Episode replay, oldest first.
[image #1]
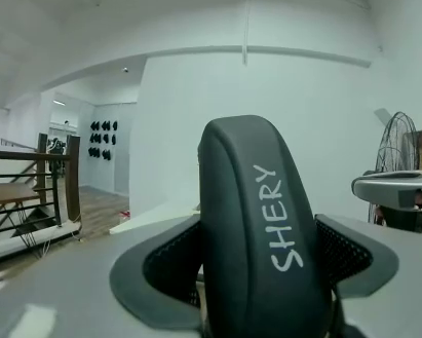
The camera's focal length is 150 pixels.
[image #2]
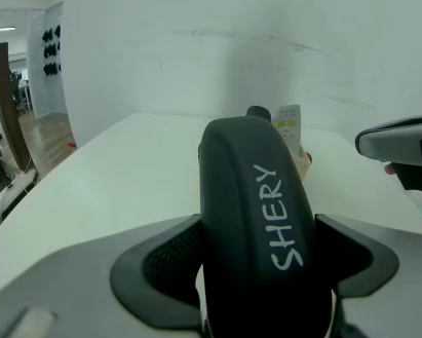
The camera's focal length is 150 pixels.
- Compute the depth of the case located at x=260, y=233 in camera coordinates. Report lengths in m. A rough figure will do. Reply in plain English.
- The case located at x=260, y=233 lies at roughly 0.08 metres from the camera.
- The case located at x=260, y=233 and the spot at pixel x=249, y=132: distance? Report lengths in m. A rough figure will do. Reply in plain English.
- The segment joining the case located at x=260, y=233 and the spot at pixel x=249, y=132 has a length of 0.07 metres.
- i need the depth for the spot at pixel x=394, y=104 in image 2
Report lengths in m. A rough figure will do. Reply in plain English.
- The camera sees the spot at pixel x=394, y=104 in image 2 at a depth of 0.33 metres.
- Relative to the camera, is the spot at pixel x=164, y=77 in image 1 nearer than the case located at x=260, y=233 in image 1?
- No.
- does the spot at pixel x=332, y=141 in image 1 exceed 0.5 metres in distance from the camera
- Yes.
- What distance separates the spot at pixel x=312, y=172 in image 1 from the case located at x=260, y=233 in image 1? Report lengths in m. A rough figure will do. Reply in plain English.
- The distance from the spot at pixel x=312, y=172 in image 1 to the case located at x=260, y=233 in image 1 is 1.21 metres.
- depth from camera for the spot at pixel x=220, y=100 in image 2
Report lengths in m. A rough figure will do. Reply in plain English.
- From where the picture was taken, the spot at pixel x=220, y=100 in image 2 is about 0.49 metres away.
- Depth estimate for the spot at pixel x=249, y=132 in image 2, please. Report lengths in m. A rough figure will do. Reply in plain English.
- The spot at pixel x=249, y=132 in image 2 lies at roughly 0.11 metres from the camera.
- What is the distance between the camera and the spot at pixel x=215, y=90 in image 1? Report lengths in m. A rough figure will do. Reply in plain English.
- In camera coordinates, the spot at pixel x=215, y=90 in image 1 has a depth of 1.22 metres.
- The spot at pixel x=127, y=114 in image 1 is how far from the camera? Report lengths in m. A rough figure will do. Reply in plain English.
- The spot at pixel x=127, y=114 in image 1 has a depth from the camera of 3.84 metres.
